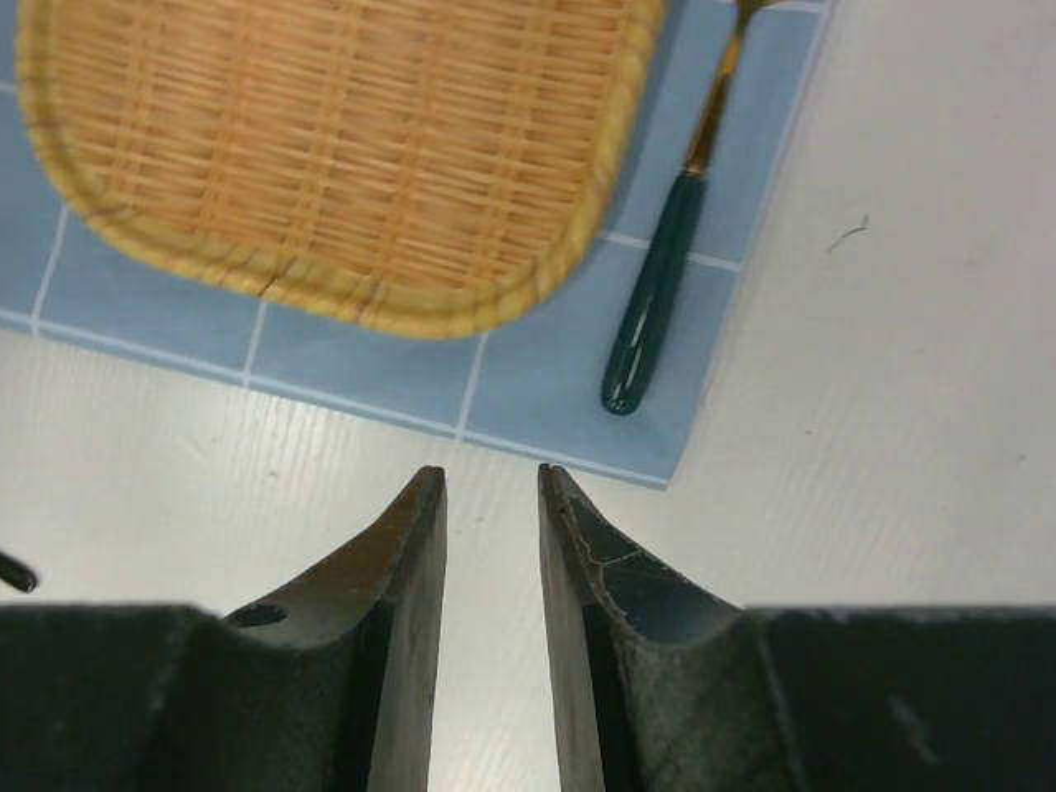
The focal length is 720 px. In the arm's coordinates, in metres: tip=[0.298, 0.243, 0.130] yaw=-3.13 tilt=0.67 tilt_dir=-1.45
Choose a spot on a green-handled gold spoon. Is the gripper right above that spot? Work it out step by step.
Green-handled gold spoon: pixel (639, 339)
Spot straight below the gripper: (520, 377)
Offset right in the image ≈ 0.041 m
Offset up in the image ≈ 0.016 m
Image right, in the arm's axes = (cos(yaw), sin(yaw)) = (cos(-3.13), sin(-3.13)) = (-1.000, -0.012)
Image up, in the arm's axes = (-sin(yaw), cos(yaw)) = (0.012, -1.000)
Move = offset right * image right + offset up * image up = 0.041 * (-1.000, -0.012) + 0.016 * (0.012, -1.000) = (-0.041, -0.016) m
Goal = tip + move = (0.298, 0.243) + (-0.041, -0.016) = (0.257, 0.227) m
Length of the move = sqrt((-0.041)^2 + (-0.016)^2) = 0.044 m
Lined up (within 0.02 m)? 0.044 >= 0.02, so no
